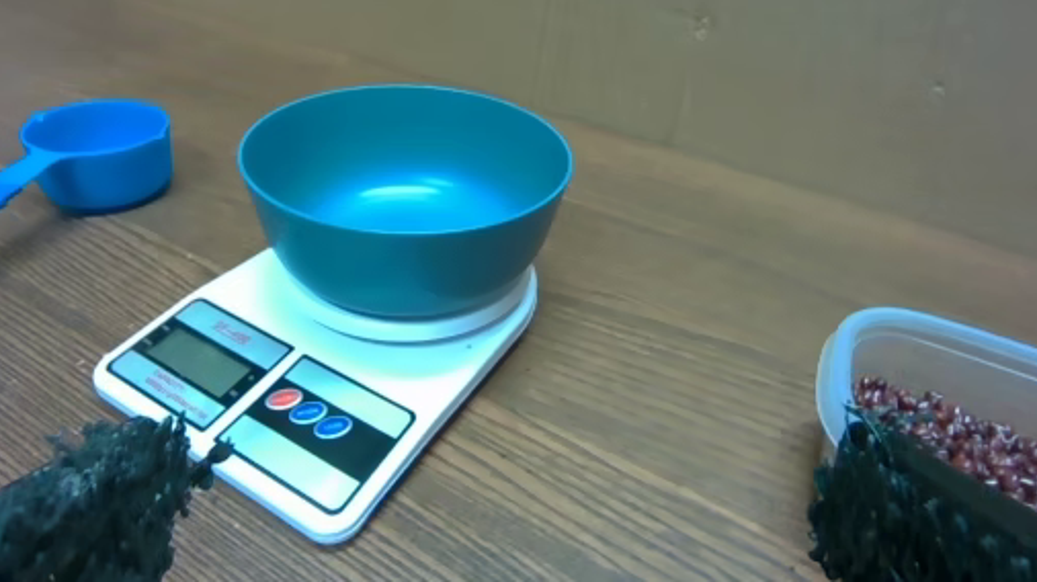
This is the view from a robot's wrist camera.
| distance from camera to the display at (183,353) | 31.6 cm |
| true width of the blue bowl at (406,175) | 13.4 cm |
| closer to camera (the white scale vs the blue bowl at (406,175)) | The white scale |
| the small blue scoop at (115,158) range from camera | 42.4 cm |
